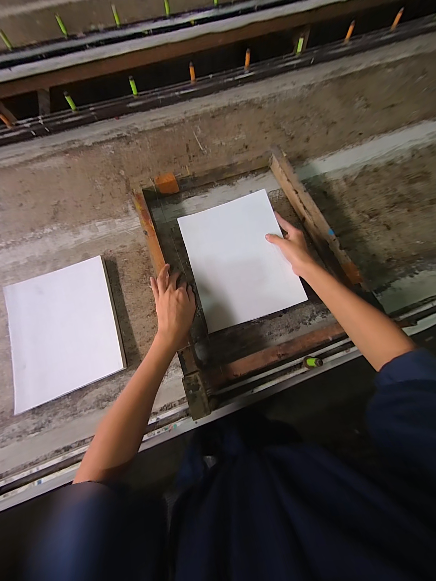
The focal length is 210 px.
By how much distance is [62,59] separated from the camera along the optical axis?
0.761 metres

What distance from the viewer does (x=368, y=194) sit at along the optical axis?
1.809ft

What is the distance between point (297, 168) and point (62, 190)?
0.664 m

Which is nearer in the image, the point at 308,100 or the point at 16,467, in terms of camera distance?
the point at 16,467

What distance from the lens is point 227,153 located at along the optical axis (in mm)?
611

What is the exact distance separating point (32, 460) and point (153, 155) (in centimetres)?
75.7

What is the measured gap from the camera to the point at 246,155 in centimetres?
53.1

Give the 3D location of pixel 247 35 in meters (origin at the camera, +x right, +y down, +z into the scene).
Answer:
(0.128, -1.115, 0.905)

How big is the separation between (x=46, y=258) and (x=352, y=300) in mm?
667

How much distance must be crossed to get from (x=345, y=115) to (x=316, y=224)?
465 millimetres

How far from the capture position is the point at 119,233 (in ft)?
1.726

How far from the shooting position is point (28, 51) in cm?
72.0

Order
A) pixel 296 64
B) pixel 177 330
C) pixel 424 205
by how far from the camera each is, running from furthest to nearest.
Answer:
pixel 296 64 → pixel 424 205 → pixel 177 330

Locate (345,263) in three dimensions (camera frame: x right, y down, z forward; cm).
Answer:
(26.8, -5.7, 43.5)

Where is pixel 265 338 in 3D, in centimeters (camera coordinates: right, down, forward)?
(10.0, 10.0, 43.6)

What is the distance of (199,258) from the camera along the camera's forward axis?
0.457 metres

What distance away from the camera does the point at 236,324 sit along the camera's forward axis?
0.431 metres

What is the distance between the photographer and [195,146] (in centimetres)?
62.0

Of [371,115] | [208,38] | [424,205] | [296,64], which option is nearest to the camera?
[424,205]

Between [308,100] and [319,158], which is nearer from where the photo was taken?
[319,158]

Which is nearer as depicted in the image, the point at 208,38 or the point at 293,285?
the point at 293,285

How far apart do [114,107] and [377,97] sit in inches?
33.27

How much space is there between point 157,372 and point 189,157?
0.595 metres
